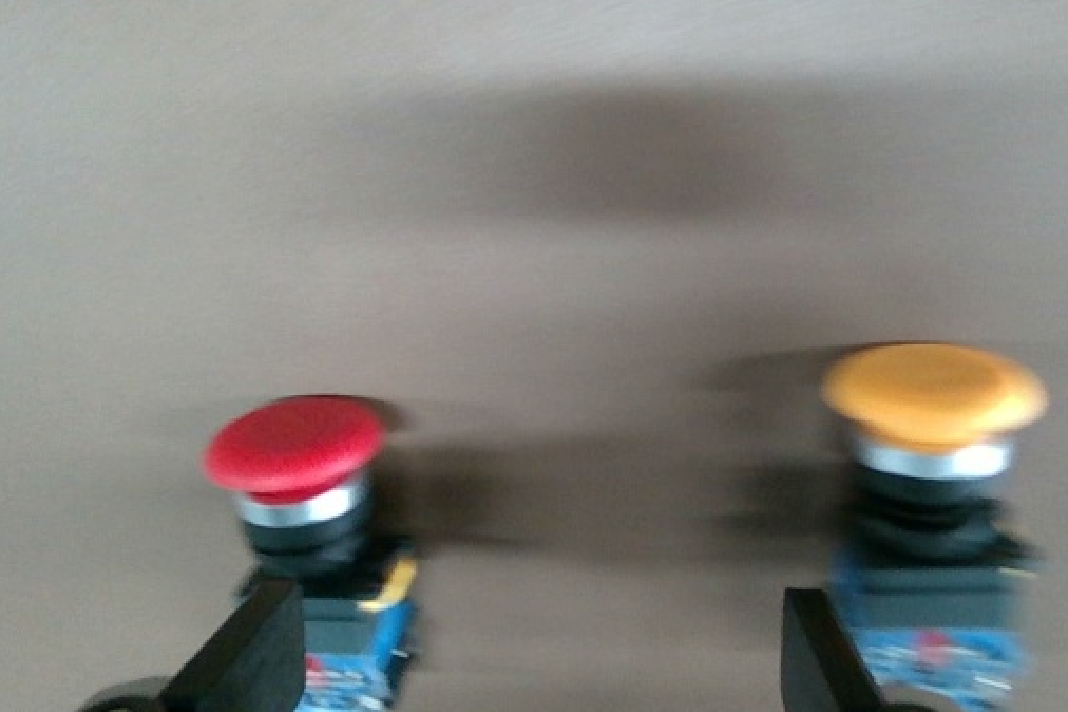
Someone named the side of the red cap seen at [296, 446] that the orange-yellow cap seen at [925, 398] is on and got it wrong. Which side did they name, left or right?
Left.

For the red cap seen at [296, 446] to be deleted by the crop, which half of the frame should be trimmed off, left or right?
Left.

